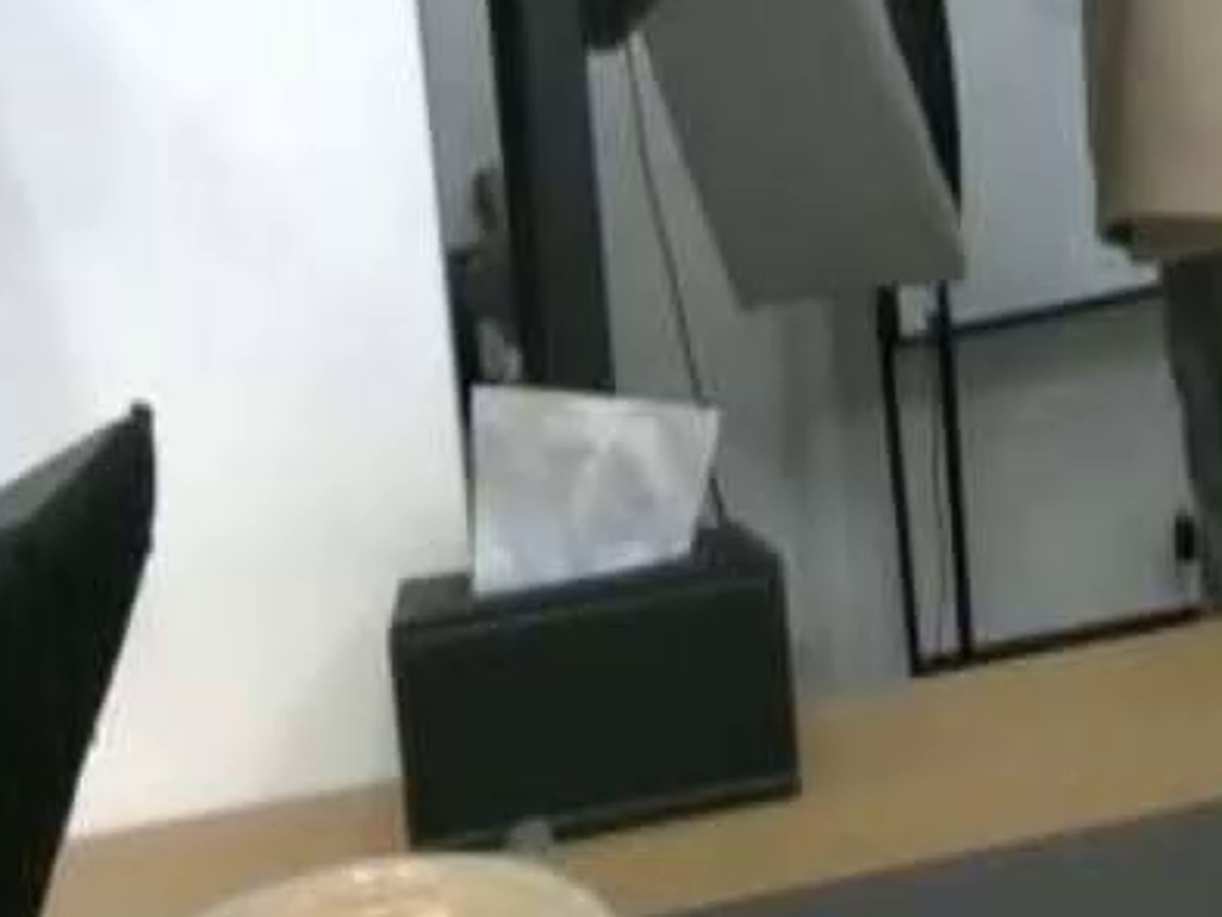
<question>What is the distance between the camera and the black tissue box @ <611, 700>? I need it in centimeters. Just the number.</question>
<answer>75.3</answer>
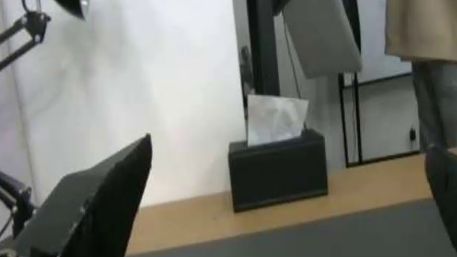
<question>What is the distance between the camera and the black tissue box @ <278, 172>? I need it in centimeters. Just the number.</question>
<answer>72.4</answer>
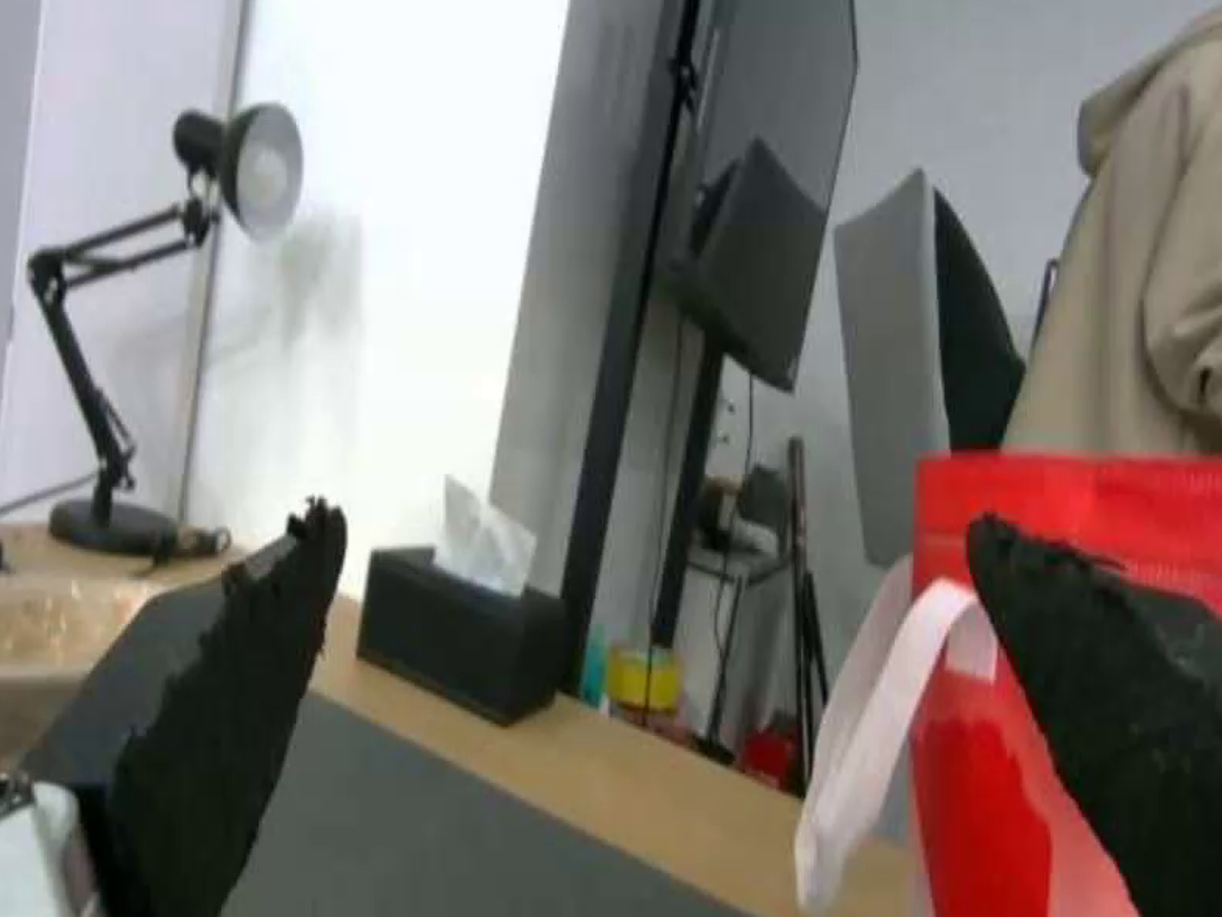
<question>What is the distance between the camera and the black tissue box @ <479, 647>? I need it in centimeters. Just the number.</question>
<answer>79.8</answer>
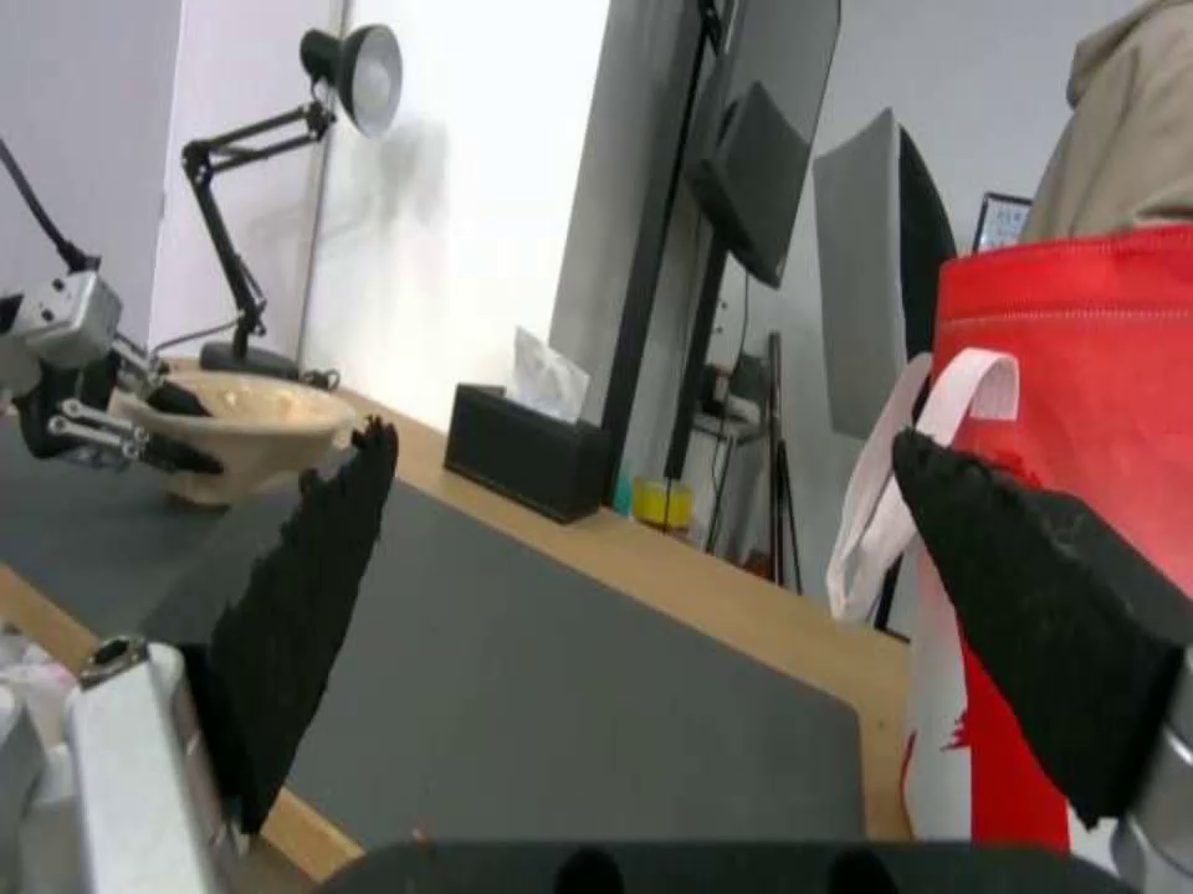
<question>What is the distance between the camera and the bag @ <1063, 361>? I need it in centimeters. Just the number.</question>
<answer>23.2</answer>
